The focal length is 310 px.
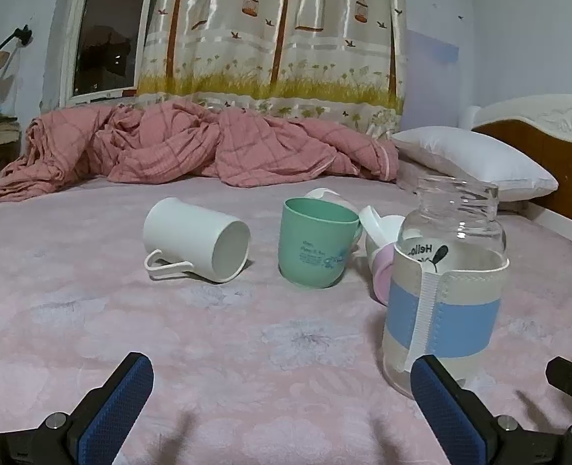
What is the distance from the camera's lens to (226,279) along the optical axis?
0.328 metres

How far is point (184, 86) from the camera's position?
1.147 metres

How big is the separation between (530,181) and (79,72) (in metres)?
2.071

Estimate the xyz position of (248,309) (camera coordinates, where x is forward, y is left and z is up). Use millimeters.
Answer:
(273, 34, -70)

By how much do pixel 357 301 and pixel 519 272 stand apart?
34.0 cm

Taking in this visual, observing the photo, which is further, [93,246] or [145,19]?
[145,19]

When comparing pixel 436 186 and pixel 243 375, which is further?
pixel 243 375

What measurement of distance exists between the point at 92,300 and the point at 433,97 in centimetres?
161.0

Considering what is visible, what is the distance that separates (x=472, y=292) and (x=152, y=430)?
19.1 centimetres

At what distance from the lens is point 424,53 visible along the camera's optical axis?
1.241 m

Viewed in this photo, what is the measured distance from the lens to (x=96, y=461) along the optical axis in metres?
0.051

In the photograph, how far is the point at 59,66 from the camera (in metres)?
1.159

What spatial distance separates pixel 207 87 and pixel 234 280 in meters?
1.097

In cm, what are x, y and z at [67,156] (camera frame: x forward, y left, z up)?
(76.8, 68.3, 26.1)

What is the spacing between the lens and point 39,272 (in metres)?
0.288

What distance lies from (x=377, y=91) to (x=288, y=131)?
475 mm

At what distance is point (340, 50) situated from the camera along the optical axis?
111.9 cm

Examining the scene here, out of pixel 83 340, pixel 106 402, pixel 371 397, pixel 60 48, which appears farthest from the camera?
pixel 60 48

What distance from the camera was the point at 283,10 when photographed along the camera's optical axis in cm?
112.5

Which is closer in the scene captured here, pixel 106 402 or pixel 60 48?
pixel 106 402

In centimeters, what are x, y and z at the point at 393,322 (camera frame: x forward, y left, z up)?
(17.6, -6.7, -5.4)

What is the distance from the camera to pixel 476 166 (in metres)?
0.764

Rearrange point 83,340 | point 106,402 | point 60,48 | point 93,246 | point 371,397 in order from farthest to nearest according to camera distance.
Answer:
point 60,48 → point 93,246 → point 83,340 → point 371,397 → point 106,402
